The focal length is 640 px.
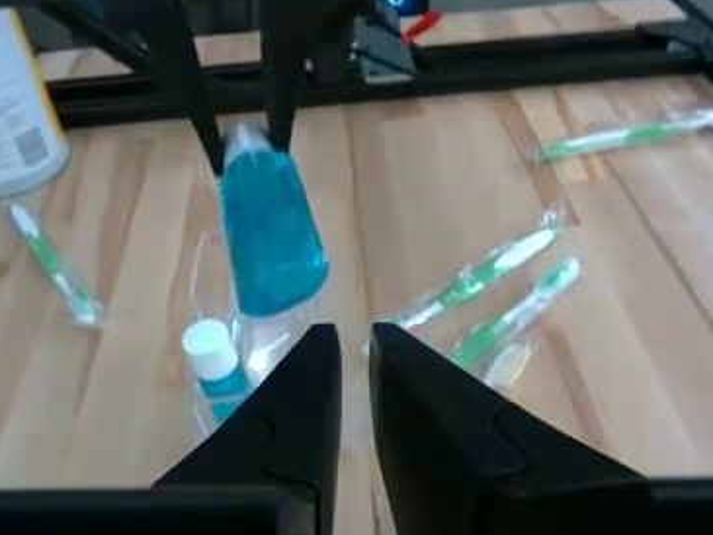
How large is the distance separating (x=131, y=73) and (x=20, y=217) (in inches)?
8.98

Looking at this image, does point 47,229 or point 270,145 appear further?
point 47,229

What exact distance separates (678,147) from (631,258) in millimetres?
152

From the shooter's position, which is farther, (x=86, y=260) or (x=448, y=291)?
(x=86, y=260)

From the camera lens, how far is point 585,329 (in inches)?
16.53

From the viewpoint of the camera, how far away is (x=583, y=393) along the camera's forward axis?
15.17 inches

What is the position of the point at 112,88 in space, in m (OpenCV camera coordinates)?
(-0.255, -0.187, 0.640)

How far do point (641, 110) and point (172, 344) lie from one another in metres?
0.463

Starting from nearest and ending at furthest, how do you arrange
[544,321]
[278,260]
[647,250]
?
[278,260] < [544,321] < [647,250]

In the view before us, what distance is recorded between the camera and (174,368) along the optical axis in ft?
1.329

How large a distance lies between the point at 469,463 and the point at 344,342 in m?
0.350

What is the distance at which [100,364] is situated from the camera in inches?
16.03

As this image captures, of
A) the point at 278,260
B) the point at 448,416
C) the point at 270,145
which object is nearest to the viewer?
the point at 448,416

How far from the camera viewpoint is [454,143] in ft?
1.881

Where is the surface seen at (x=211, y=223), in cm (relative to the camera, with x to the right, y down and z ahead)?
(-11.7, -3.5, 50.5)

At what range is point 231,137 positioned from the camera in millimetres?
264

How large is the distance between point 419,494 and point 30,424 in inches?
14.27

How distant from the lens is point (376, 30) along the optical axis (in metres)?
0.641

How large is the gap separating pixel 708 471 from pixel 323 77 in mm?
451

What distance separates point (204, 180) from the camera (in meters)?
0.546

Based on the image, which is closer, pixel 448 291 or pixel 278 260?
pixel 278 260

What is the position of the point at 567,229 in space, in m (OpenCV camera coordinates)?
(0.155, -0.029, 0.487)

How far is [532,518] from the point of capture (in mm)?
56
